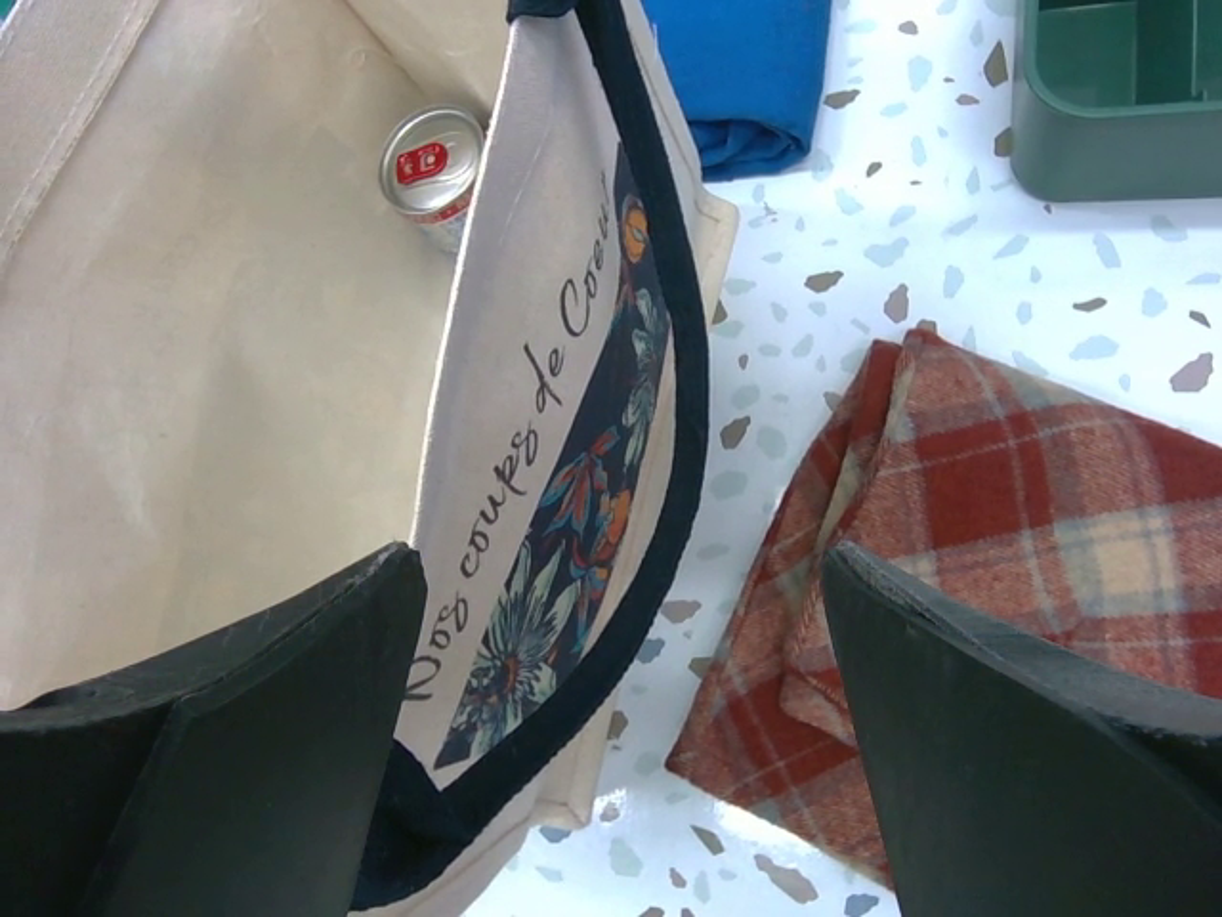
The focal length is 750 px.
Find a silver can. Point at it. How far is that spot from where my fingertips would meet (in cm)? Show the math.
Where the fingertips would meet: at (619, 561), depth: about 14.9 cm
Silver can: at (434, 151), depth: about 31.8 cm
Forward = object depth - fingertip depth = 31.8 - 14.9 = 16.9 cm
Right of the fingertips: about -8.0 cm
Down from the fingertips: about -15.4 cm
Distance = sqrt(forward^2 + right^2 + down^2) = sqrt(16.9^2 + (-8.0)^2 + (-15.4)^2) = 24.2 cm
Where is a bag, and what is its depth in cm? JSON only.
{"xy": [260, 386], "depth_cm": 32.9}
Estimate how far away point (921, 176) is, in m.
0.391
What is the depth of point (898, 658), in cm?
10.8
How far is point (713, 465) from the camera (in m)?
0.395
